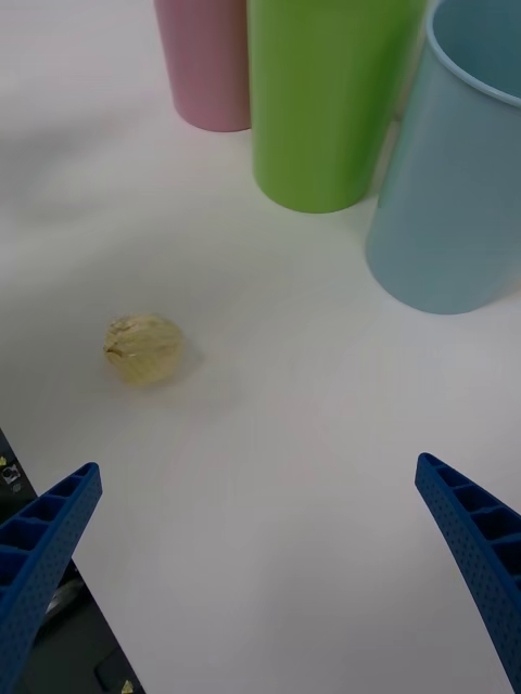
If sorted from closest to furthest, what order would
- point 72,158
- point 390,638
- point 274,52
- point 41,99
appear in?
point 390,638 → point 274,52 → point 72,158 → point 41,99

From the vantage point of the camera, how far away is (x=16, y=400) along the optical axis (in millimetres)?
392

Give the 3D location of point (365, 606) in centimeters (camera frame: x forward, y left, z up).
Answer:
(31.8, -8.2, -19.3)

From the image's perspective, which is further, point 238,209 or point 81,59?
point 81,59

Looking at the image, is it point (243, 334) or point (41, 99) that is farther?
point (41, 99)

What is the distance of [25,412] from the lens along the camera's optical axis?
0.387 metres

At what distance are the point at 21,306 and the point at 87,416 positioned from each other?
0.150 metres

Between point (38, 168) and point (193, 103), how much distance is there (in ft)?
0.700

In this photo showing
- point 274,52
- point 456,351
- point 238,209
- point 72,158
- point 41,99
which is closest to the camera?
point 274,52

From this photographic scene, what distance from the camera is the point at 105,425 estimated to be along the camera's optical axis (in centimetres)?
38.2

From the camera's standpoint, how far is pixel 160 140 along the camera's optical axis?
0.556 metres

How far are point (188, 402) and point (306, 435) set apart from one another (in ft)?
0.364

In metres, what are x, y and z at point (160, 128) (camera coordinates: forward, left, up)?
(0.566, 0.128, 0.297)

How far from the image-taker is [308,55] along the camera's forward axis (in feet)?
1.129

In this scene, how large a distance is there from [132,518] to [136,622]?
0.243 feet

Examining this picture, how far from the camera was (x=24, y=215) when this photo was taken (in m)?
0.496

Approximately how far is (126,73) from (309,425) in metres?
0.587

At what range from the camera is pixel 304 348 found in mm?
416

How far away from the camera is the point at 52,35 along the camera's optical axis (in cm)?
67.1

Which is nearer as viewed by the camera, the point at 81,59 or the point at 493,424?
the point at 493,424

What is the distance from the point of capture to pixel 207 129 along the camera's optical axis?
1.849 feet

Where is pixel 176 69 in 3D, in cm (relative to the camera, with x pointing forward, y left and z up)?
(51.8, 9.8, 34.5)

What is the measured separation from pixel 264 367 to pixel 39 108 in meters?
0.502
